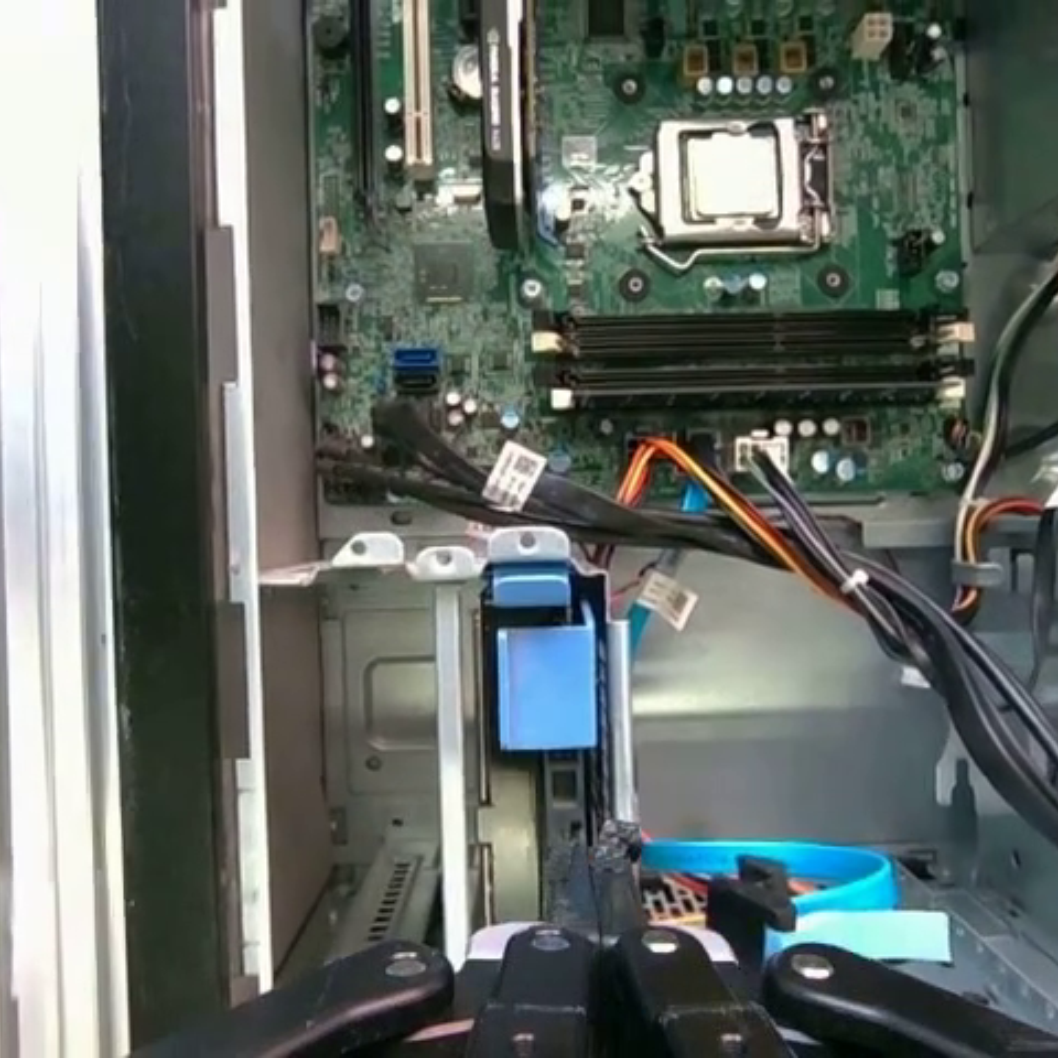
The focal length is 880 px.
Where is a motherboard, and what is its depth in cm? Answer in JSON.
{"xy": [611, 221], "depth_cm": 32.8}
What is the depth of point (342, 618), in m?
0.34
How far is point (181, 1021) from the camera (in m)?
0.17
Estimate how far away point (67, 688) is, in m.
0.34
